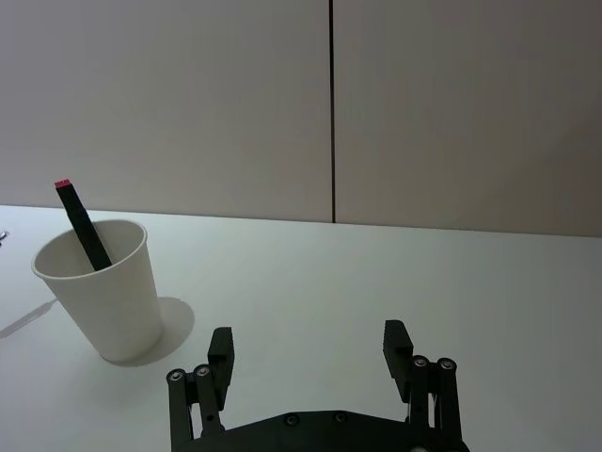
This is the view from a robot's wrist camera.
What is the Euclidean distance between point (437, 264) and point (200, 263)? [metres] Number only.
0.296
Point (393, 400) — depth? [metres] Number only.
0.308
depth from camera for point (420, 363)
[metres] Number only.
0.145
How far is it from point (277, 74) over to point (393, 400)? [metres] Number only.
0.365
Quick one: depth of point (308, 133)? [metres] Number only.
0.471
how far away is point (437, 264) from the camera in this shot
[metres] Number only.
0.449
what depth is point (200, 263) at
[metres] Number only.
0.476
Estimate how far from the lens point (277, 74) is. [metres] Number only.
0.438
